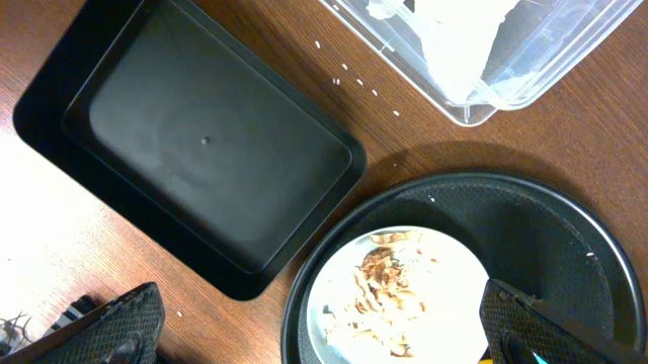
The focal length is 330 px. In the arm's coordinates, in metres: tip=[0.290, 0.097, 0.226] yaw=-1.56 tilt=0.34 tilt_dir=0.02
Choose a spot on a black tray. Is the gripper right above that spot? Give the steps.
Black tray: at (158, 112)
Where the gripper would land: (324, 189)
Gap right in the image ≈ -0.164 m
Gap up in the image ≈ 0.076 m
Image right, in the arm's axes = (cos(yaw), sin(yaw)) = (cos(-1.56), sin(-1.56)) = (0.011, -1.000)
Image up, in the arm's axes = (-sin(yaw), cos(yaw)) = (1.000, 0.011)
Move = gap right * image right + gap up * image up = -0.164 * (0.011, -1.000) + 0.076 * (1.000, 0.011) = (0.074, 0.165) m
New position = tip + move = (0.290, 0.097) + (0.074, 0.165) = (0.364, 0.262) m
Distance to move = sqrt(0.074^2 + 0.165^2) = 0.181 m
Lined up (within 0.02 m)? 0.181 >= 0.02, so no
